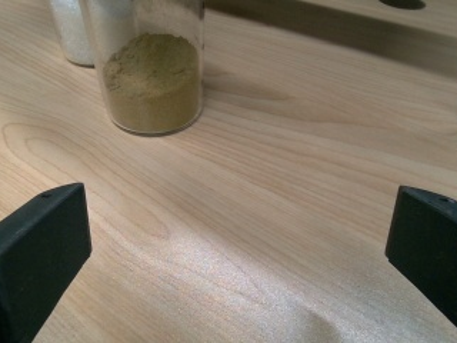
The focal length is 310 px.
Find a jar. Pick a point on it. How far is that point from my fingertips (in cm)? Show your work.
Where the fingertips would meet: at (234, 195), depth ≈ 11.2 cm
Jar: at (146, 32), depth ≈ 11.8 cm
Forward = object depth − fingertip depth = 11.8 − 11.2 = 0.6 cm
Right of the fingertips ≈ -3.3 cm
Down from the fingertips ≈ -6.2 cm
Distance = √(forward² + right² + down²) = √(0.6² + (-3.3)² + (-6.2)²) = 7.0 cm
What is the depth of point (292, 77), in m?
0.189
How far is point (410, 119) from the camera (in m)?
0.165
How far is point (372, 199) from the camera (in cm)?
12.7
